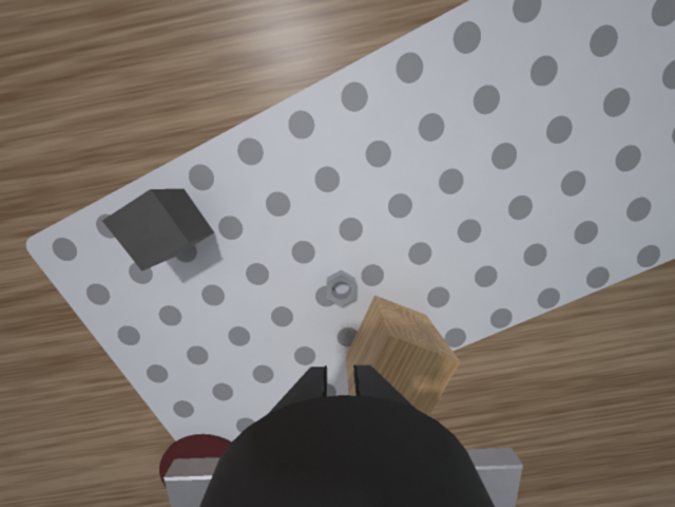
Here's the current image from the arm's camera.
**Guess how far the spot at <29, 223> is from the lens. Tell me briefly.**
The depth of the spot at <29, 223> is 232 millimeters.

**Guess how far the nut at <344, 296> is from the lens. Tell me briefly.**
The depth of the nut at <344, 296> is 242 millimeters.

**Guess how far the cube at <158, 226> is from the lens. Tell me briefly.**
The depth of the cube at <158, 226> is 190 millimeters.

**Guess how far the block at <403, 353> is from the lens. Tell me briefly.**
The depth of the block at <403, 353> is 184 millimeters.

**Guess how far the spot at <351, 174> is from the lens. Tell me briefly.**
The depth of the spot at <351, 174> is 225 millimeters.

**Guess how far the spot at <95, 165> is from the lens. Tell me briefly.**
The depth of the spot at <95, 165> is 221 millimeters.

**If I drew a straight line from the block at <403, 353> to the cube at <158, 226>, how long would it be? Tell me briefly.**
The Euclidean distance from the block at <403, 353> to the cube at <158, 226> measures 192 millimeters.

